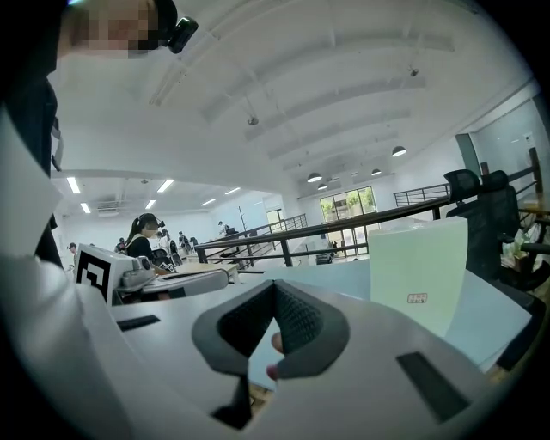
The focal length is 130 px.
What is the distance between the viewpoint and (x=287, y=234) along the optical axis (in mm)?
1223

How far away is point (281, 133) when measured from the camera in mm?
3731

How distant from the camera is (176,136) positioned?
6.122 ft

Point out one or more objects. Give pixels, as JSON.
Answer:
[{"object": "small label", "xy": [417, 297]}]

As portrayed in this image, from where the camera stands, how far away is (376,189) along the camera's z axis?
5941mm

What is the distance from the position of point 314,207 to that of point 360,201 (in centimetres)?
257.6

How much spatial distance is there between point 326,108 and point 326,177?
3899mm

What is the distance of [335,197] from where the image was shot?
6.543 m

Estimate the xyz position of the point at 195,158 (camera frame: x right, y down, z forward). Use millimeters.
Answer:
(-1596, -1162, 2273)

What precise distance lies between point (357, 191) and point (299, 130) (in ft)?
15.514

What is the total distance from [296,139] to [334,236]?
6.129 m

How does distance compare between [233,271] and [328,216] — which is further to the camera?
[328,216]

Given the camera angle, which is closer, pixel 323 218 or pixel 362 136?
pixel 362 136

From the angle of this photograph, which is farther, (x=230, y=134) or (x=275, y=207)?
(x=275, y=207)

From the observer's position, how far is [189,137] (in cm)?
212.2

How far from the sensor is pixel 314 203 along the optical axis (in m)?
6.875

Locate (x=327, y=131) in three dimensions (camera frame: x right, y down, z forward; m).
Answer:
(1.902, -2.932, 3.864)

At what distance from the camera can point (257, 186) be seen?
13.599 ft
